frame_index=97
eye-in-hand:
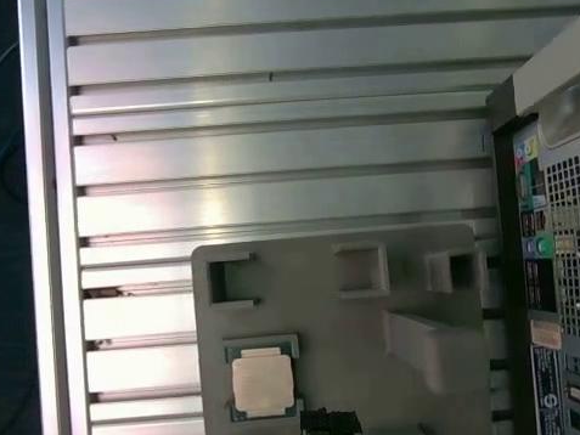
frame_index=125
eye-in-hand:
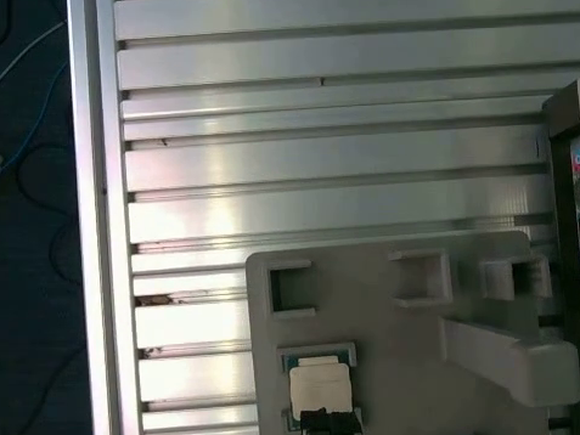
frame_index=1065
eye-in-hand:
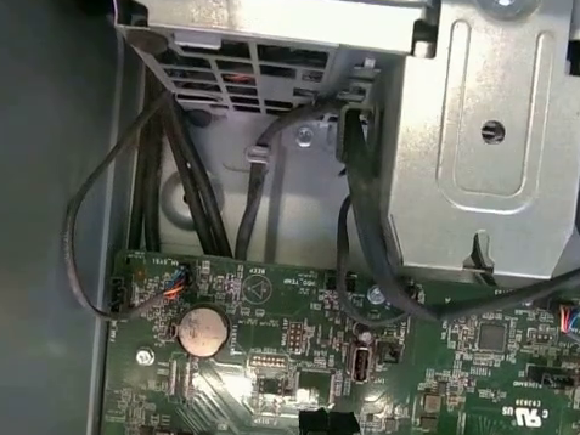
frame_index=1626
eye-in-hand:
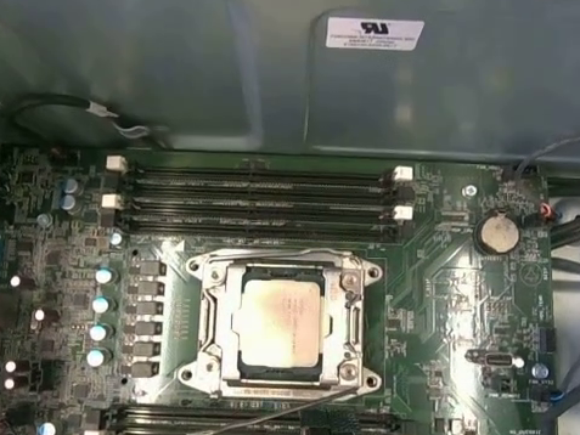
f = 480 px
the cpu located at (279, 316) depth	243 mm
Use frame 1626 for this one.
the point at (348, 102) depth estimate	212 mm
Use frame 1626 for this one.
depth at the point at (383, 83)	193 mm
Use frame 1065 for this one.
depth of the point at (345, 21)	124 mm
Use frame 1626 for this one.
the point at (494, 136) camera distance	239 mm
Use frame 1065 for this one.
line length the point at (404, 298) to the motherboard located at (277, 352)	73 mm
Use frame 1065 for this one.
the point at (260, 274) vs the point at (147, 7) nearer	the point at (147, 7)
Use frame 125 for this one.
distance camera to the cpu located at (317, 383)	334 mm
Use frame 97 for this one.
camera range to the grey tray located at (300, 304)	359 mm
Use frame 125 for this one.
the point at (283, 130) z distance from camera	376 mm
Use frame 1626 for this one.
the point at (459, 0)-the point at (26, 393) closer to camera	the point at (459, 0)
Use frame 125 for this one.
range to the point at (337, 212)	369 mm
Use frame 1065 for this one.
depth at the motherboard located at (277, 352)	203 mm
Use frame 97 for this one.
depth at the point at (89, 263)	369 mm
